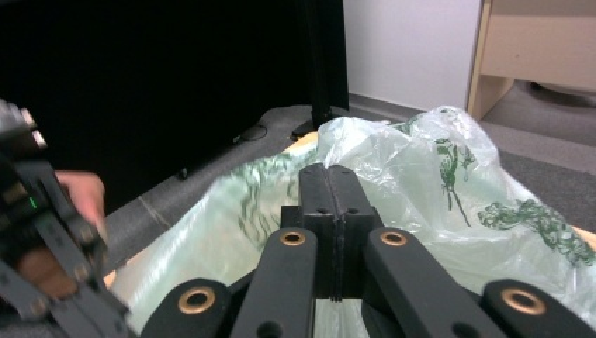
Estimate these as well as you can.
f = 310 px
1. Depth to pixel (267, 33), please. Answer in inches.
67.2in.
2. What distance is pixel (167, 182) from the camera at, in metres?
1.658m.
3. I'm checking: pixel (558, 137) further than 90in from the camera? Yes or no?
No.
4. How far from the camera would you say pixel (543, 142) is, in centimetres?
144.2cm.
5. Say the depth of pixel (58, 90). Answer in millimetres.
1105mm.
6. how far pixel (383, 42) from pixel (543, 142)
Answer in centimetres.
93.2cm.
